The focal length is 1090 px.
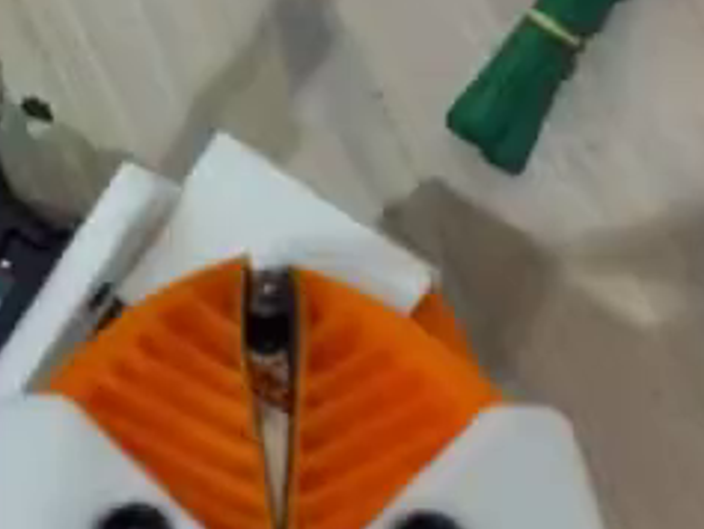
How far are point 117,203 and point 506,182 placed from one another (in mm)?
191

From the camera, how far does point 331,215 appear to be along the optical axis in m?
0.217

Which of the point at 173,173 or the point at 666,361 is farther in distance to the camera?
the point at 173,173

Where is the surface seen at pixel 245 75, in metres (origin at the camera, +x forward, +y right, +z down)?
(0.394, -0.039, -0.069)

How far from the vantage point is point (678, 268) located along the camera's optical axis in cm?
35.6

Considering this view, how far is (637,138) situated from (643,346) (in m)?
0.067

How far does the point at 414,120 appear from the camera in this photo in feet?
1.237

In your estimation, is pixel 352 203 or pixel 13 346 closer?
pixel 13 346

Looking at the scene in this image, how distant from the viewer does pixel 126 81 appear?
40.7 cm

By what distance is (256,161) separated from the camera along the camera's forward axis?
0.212 m

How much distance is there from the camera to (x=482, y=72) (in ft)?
1.145

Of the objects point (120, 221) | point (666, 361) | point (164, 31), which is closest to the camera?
point (120, 221)

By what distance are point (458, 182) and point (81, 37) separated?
0.158 meters

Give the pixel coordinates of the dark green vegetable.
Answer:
[568, 13]

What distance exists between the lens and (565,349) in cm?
36.6

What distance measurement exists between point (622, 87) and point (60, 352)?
0.721ft

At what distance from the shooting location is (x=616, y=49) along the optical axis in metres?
0.358

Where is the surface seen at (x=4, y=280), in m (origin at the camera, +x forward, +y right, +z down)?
(0.204, -0.067, 0.003)

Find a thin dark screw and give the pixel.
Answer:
(262, 319)
